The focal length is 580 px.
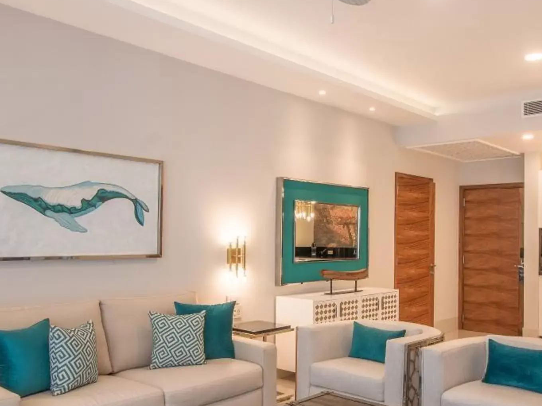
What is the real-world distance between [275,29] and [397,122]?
2751 millimetres

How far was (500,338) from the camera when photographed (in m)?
3.82

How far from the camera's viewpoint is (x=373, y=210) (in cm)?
686

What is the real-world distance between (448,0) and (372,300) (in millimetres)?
3210

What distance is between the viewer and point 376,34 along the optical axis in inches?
182

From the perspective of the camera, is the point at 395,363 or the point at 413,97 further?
the point at 413,97

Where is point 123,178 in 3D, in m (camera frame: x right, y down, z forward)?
(-1.08, -0.18, 4.33)

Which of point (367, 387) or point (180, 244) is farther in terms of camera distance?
point (180, 244)

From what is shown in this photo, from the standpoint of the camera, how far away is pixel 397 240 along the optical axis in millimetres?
7258

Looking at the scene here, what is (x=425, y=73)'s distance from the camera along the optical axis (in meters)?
5.62

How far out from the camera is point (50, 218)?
389 centimetres

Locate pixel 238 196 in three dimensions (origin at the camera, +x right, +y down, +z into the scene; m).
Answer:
(-0.29, -0.05, 5.27)

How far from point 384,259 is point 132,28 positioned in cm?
414

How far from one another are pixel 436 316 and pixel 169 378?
17.2ft

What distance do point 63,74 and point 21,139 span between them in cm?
56

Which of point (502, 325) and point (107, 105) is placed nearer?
point (107, 105)

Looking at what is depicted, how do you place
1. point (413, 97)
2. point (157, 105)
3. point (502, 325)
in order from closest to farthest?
point (157, 105)
point (413, 97)
point (502, 325)

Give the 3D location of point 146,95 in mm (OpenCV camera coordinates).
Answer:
(-959, -814, 4549)

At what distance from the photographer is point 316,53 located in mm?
5147

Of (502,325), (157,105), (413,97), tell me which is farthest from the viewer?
(502,325)

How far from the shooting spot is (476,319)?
8.35m

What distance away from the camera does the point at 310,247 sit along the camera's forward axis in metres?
5.93

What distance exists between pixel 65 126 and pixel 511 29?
3.30m
